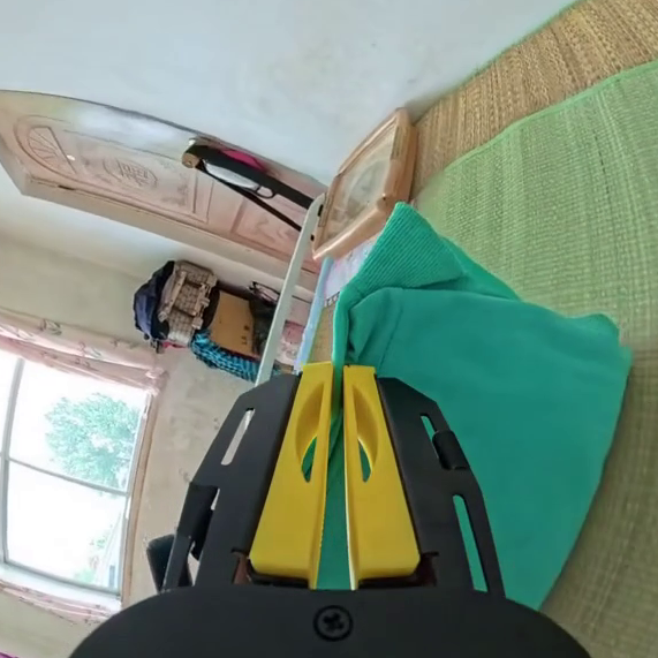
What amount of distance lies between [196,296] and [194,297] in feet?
0.066

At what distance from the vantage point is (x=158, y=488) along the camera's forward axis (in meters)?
2.881

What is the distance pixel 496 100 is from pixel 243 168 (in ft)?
3.346

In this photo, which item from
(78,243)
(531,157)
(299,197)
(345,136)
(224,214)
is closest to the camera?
(531,157)

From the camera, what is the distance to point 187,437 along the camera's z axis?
120.12 inches

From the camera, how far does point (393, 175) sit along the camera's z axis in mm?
762

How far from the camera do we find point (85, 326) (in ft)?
9.170

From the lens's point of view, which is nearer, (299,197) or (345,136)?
(345,136)

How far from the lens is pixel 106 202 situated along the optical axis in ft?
6.385

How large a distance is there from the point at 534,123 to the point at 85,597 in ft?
17.140

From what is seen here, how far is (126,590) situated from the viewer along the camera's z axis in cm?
254.0

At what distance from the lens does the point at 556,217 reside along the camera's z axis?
0.392m

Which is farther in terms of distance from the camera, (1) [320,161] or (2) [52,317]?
(2) [52,317]

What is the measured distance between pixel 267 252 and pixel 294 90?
4.920 ft

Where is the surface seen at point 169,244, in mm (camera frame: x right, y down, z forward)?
(-1178, -648, 2240)

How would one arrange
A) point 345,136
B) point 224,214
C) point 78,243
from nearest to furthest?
point 345,136
point 224,214
point 78,243

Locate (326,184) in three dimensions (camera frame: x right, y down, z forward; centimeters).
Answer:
(-1.3, -62.2, 134.3)

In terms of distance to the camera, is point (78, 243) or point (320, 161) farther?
point (78, 243)

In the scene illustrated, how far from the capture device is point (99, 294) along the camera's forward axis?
288.1cm

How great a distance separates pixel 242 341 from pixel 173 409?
3.812ft

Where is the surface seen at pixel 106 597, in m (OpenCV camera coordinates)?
(-2.791, 3.127, 2.508)

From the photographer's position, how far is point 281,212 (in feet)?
4.915

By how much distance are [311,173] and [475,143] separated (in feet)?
2.754
